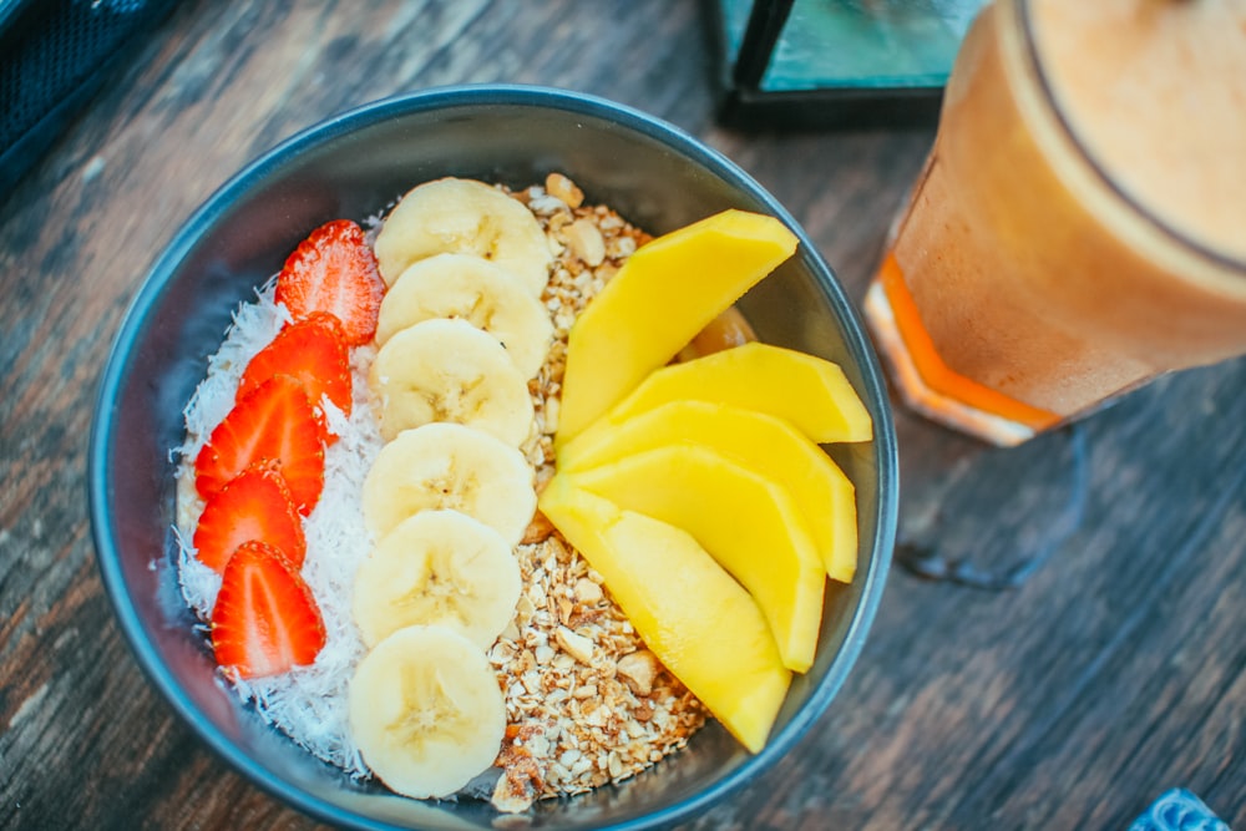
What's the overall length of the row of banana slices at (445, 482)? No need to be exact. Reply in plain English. I'd say 122 millimeters.
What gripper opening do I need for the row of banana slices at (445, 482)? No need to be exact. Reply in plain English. Just about 33 millimeters.
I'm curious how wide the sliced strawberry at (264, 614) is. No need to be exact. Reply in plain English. Just about 21 millimeters.
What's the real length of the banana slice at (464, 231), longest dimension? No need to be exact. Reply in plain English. Probably 34 millimeters.
